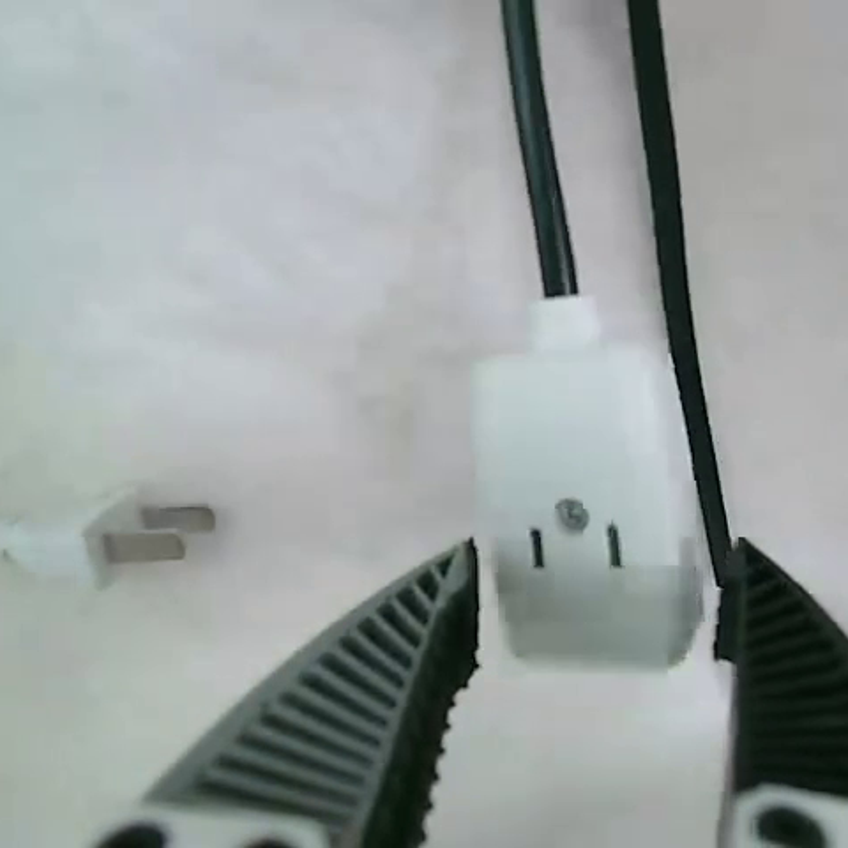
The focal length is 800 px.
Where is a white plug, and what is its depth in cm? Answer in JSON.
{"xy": [76, 546], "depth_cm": 15.1}
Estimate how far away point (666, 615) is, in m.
0.117
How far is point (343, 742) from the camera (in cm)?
8.6
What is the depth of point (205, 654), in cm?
19.5
